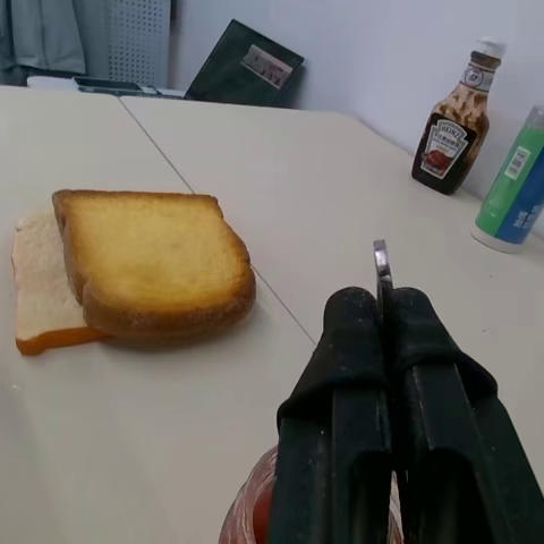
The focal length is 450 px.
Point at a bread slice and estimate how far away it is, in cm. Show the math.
Pixel: (158, 266)
Endpoints: (66, 265), (249, 265)
Span in the image = 249 − 66 = 183 px
Physical span ≈ 10.8 cm
Depth = focal length × physical span / span in the image = 450 × 10.8 / 183 = 26.6 cm
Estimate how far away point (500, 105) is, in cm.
58.4
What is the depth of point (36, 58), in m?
1.13
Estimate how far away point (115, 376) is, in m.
0.23
